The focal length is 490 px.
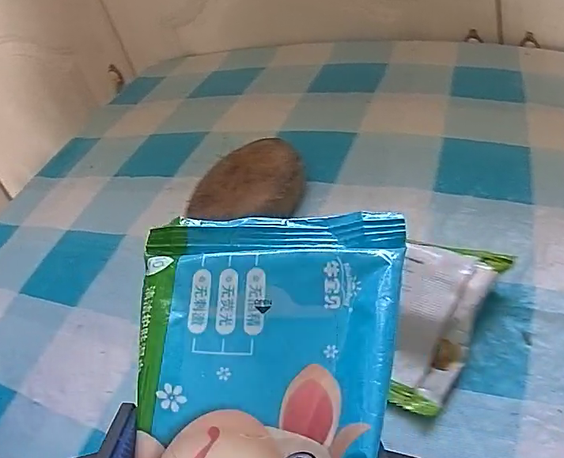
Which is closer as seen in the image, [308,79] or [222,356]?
[222,356]

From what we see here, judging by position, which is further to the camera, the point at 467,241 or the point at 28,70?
the point at 28,70

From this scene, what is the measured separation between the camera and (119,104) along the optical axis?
1.486 ft

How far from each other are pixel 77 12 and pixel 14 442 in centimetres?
49.0

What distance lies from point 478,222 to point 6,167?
0.80 meters

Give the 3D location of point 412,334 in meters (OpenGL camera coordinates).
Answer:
(0.050, -0.039, -0.179)

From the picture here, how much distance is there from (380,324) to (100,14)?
524 mm

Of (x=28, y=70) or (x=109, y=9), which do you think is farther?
(x=28, y=70)

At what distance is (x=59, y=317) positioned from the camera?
9.60 inches

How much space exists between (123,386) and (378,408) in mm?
140

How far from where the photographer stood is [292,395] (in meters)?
0.11

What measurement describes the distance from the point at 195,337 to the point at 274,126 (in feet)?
0.80

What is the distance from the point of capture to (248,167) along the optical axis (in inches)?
10.99

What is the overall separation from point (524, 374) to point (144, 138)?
32.1cm

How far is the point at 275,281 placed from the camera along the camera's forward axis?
124 mm

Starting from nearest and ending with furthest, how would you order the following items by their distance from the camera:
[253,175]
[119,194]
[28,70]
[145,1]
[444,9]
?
[253,175] → [119,194] → [444,9] → [145,1] → [28,70]

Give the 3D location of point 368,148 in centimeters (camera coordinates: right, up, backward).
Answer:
(5.3, 5.0, -29.7)

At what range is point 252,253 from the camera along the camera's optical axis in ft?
0.43

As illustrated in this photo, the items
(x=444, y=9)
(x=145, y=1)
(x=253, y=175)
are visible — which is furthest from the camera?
(x=145, y=1)

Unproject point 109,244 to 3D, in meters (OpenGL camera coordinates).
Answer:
(-0.104, -0.008, -0.283)

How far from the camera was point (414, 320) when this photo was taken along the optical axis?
0.18 metres

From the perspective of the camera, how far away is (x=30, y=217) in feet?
1.10

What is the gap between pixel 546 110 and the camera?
0.971 feet
